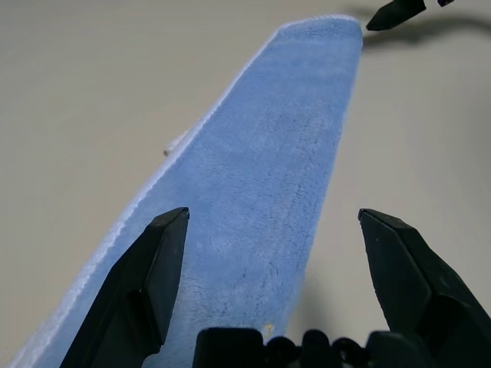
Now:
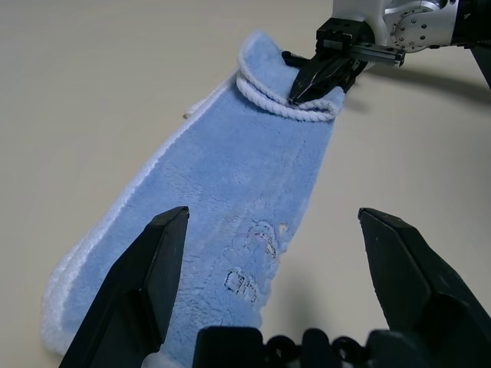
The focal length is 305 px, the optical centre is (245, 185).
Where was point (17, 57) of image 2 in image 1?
[47, 61]
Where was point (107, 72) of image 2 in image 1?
[131, 70]
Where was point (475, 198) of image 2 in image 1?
out of view
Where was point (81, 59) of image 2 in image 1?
[106, 58]
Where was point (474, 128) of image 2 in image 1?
out of view
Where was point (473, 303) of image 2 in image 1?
on the gripper
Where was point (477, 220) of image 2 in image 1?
out of view
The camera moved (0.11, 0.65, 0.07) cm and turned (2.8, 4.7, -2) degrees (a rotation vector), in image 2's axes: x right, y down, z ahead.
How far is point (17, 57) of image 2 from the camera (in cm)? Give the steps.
In image 1: (47, 61)
Lens distortion: small
With the camera's turn undone = (47, 61) rotated by (-2.8, -4.7, 2) degrees = (18, 64)
Disparity in y = 64 - 57 = 7 px, too small to triangulate
Depth by eye ≈ 30.6 cm
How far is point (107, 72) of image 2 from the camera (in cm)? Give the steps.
In image 1: (131, 70)
Lens distortion: small
With the camera's turn undone = (131, 70) rotated by (-2.8, -4.7, 2) degrees = (108, 79)
Disparity in y = 79 - 72 = 7 px, too small to triangulate
Depth by eye ≈ 30.0 cm
